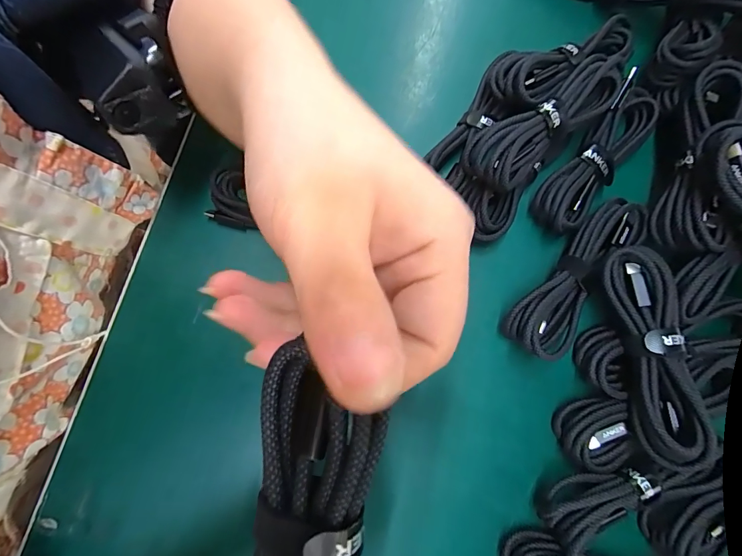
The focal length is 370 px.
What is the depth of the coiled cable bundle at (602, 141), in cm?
22.9
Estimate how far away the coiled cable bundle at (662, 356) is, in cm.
19.7
